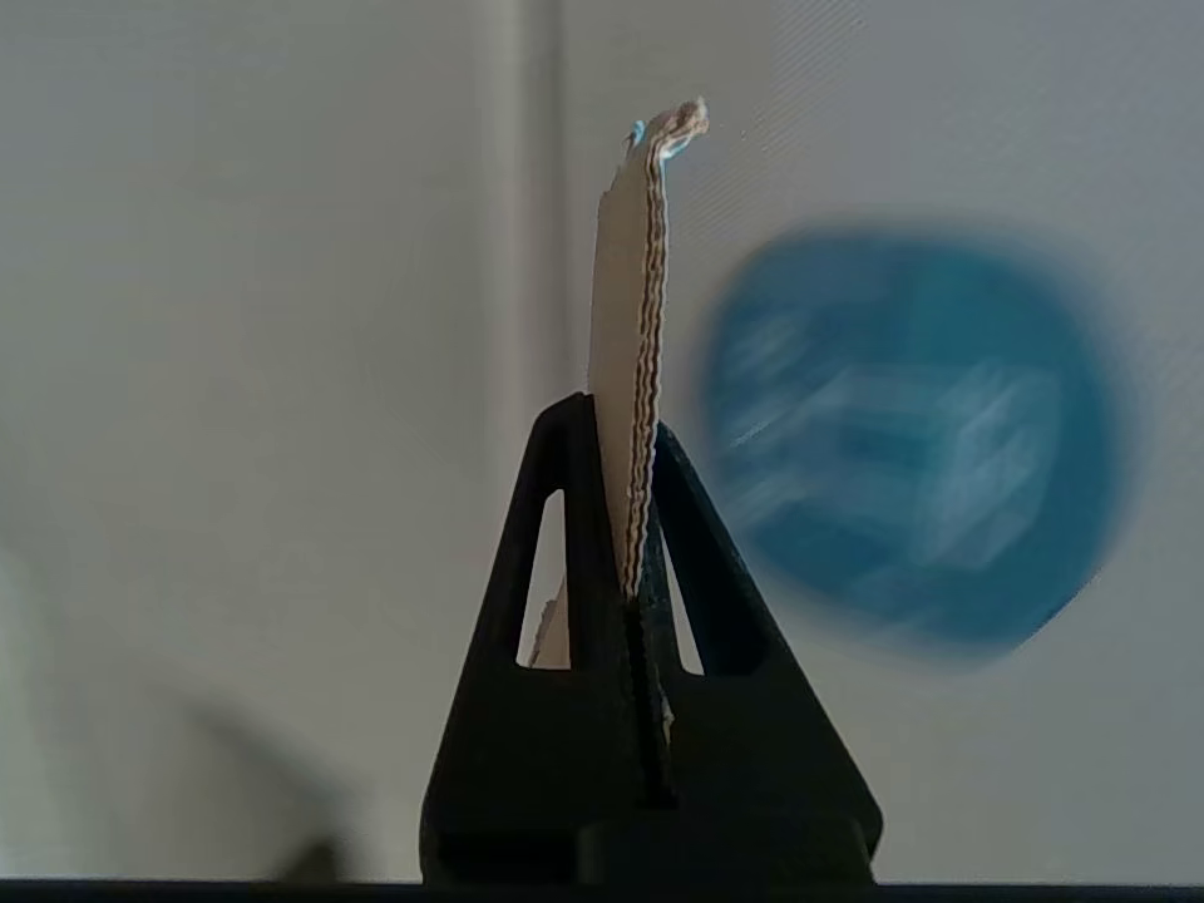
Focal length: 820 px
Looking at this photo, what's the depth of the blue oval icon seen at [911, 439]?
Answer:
about 178 mm
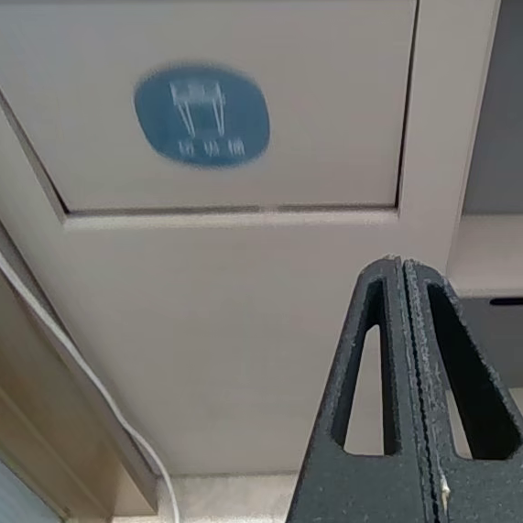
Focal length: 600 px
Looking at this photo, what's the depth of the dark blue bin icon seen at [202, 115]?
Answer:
about 460 mm
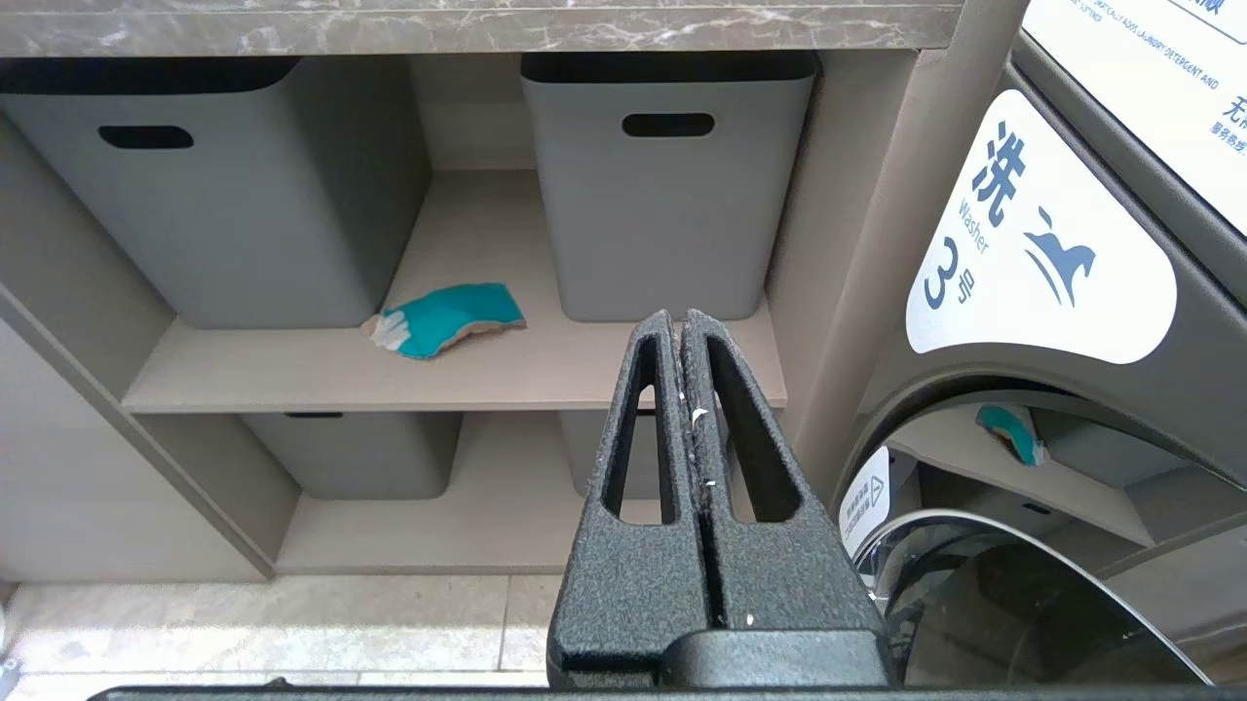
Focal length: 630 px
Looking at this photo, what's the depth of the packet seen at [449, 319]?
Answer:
about 731 mm
